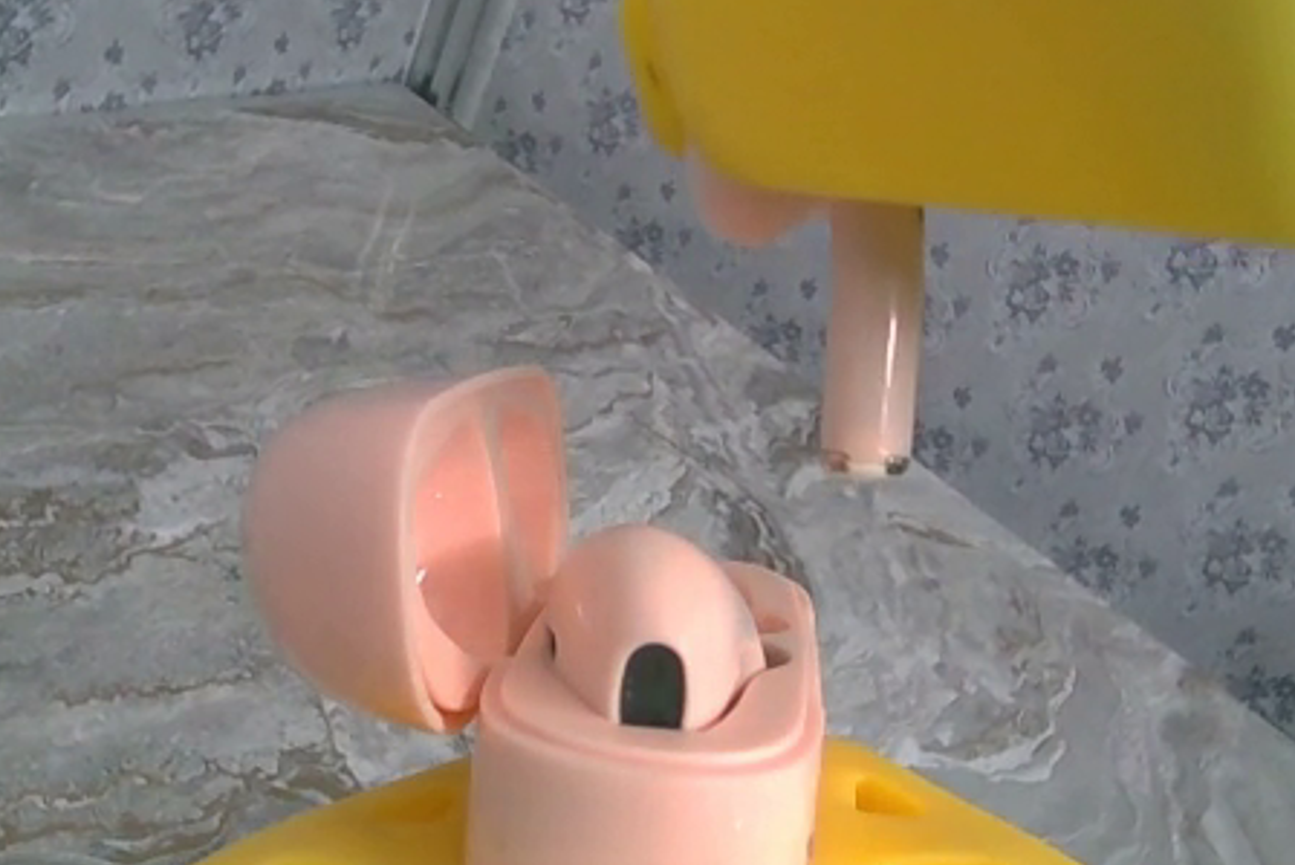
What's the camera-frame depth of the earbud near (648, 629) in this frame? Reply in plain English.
The distance between the lens and the earbud near (648, 629) is 6.1 cm.

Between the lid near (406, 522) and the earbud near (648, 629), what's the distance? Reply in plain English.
Measured point to point, the lid near (406, 522) and the earbud near (648, 629) are 1.4 cm apart.

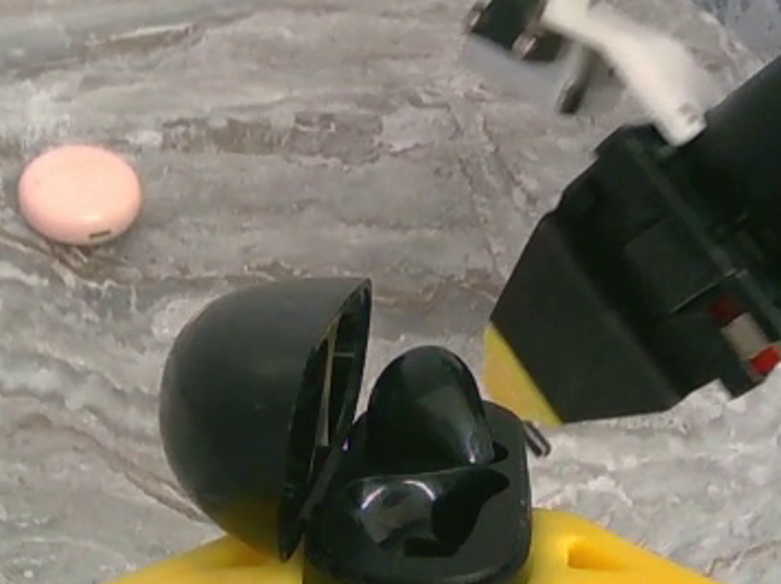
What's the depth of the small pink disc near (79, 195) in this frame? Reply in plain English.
The distance between the lens and the small pink disc near (79, 195) is 35.3 cm.

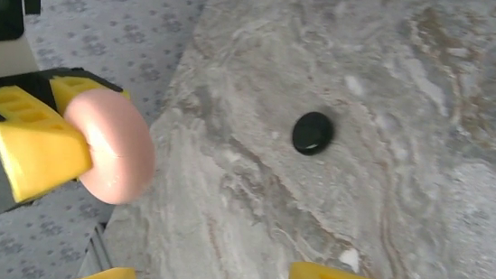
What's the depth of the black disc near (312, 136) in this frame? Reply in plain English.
The distance between the lens and the black disc near (312, 136) is 37.5 cm.

